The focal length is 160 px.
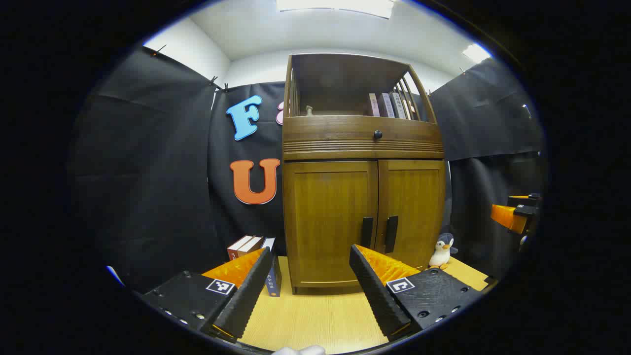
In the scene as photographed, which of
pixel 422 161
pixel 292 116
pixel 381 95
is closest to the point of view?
pixel 422 161

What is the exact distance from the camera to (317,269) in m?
0.429

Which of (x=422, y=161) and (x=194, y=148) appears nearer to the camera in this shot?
(x=422, y=161)

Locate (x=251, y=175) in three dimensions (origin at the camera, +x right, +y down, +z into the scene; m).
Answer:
(-0.357, -0.024, 0.869)

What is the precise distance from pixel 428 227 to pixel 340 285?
379 mm

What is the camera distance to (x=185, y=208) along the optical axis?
0.619 m

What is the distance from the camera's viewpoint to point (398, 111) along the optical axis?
60.5cm

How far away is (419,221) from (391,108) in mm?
570

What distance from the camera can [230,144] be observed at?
86.9 centimetres

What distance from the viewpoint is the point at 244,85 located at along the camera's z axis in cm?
88.7

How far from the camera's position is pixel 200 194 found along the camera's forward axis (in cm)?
73.9

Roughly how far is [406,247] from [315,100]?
2.946 ft

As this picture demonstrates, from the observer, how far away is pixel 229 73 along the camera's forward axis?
104.2 centimetres

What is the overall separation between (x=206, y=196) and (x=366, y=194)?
33.96 inches

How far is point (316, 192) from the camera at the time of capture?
422 millimetres

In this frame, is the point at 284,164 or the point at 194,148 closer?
the point at 284,164

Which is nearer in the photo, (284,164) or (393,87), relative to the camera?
(284,164)

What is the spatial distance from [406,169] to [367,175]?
13.2 centimetres

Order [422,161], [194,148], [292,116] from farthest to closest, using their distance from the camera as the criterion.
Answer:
[194,148] > [292,116] > [422,161]

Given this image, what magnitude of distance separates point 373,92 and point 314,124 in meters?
0.586

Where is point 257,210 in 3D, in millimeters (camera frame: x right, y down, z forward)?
(-326, 204, 863)

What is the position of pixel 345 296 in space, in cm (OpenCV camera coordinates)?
(12.4, 50.9, 43.5)

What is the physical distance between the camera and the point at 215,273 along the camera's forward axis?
77 mm
